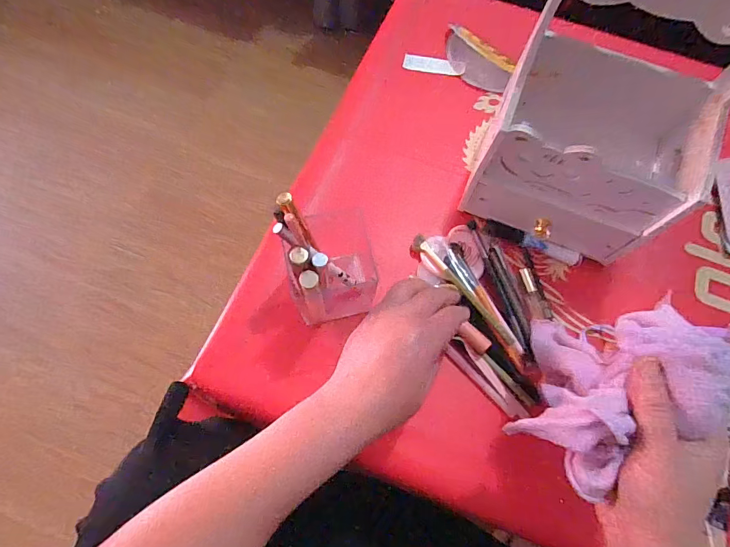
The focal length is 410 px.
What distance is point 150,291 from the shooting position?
84.5 cm

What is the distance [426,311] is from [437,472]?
0.191 m

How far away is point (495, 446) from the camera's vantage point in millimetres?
391

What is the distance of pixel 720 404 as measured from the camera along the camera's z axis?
25.4 centimetres

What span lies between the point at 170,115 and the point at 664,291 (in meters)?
1.101

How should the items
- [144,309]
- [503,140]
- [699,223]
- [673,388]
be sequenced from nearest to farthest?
1. [673,388]
2. [503,140]
3. [699,223]
4. [144,309]

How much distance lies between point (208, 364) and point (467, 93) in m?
0.454

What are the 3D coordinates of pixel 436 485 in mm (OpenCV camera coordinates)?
(72, 213, 410)

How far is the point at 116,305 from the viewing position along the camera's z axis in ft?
2.746

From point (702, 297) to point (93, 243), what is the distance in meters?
1.095

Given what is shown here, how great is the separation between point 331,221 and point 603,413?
31.4 cm

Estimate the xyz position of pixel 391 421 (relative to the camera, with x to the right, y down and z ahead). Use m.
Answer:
(0.019, 0.109, 0.300)

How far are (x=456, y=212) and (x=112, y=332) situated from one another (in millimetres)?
726

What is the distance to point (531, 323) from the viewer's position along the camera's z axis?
41.5 cm

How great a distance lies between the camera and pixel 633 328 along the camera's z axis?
296 mm

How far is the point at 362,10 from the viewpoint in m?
1.028

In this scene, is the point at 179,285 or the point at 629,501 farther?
the point at 179,285

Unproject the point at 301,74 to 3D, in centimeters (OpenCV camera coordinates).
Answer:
(-17.4, -54.8, 112.5)

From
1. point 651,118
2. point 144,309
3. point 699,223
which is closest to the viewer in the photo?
point 651,118

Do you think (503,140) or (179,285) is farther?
(179,285)

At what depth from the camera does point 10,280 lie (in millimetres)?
857

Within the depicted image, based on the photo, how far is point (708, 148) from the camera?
343 mm

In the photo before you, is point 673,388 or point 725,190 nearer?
point 673,388
